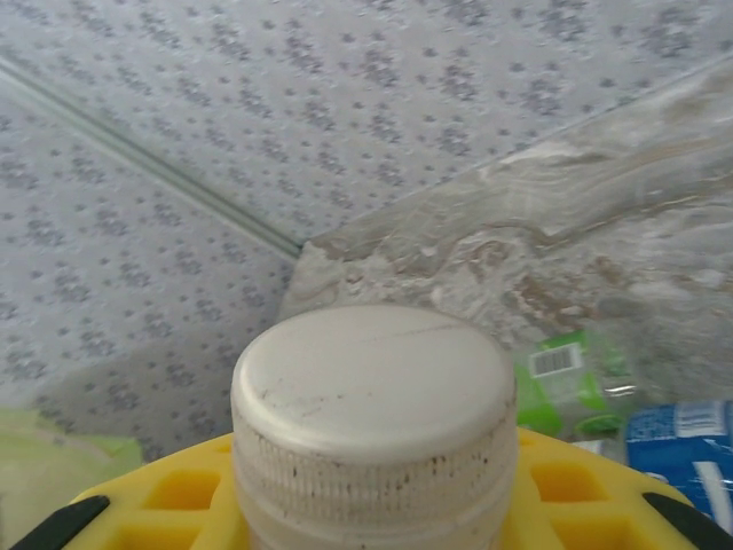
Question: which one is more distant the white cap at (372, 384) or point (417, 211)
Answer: Point (417, 211).

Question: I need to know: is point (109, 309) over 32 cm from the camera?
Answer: Yes.

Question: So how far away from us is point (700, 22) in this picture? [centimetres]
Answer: Approx. 36.0 cm.

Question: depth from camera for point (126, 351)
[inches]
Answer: Approx. 26.4 in.

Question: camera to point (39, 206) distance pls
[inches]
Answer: Approx. 24.9 in.

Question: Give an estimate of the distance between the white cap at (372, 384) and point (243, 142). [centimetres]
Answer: Approx. 65.5 cm.

